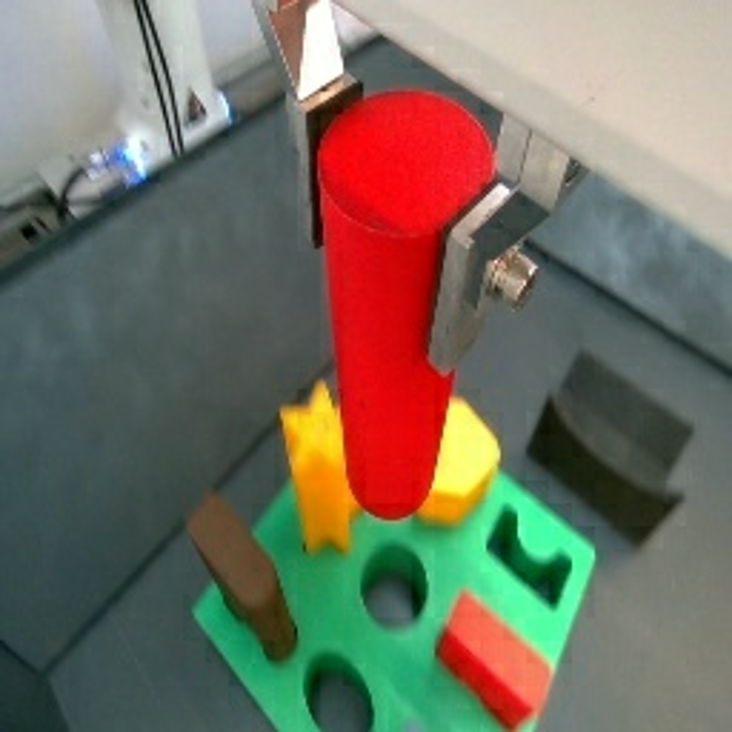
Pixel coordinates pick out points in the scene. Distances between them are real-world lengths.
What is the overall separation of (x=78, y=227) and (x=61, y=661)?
0.27 metres

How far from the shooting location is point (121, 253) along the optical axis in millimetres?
396

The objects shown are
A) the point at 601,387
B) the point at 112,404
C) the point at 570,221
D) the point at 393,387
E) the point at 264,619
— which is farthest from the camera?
the point at 570,221

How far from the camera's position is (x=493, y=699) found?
294 mm

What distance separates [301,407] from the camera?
1.617 feet

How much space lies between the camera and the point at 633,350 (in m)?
0.53

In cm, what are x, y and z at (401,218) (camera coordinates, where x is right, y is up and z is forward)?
(1.2, 3.0, 11.8)

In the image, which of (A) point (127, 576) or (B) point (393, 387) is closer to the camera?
(B) point (393, 387)

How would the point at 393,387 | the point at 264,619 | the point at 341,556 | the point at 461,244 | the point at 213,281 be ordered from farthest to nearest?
the point at 213,281 > the point at 341,556 > the point at 264,619 > the point at 393,387 > the point at 461,244

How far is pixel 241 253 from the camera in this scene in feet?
1.50

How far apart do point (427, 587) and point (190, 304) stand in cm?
28.8

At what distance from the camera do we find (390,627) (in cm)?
37.4

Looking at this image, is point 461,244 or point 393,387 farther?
point 393,387

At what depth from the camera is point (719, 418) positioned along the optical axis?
0.48 meters

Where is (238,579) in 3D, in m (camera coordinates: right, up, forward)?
(-0.067, -0.089, 0.251)

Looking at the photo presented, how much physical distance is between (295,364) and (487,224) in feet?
1.30

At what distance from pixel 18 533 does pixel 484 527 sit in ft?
1.22

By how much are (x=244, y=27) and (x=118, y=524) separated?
2.852 feet

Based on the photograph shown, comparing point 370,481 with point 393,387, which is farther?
point 370,481

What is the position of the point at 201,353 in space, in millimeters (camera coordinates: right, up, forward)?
(-151, 12, 435)

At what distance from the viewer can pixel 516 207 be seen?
0.336 ft

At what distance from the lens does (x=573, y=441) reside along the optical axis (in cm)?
40.9

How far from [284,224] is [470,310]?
0.39 m
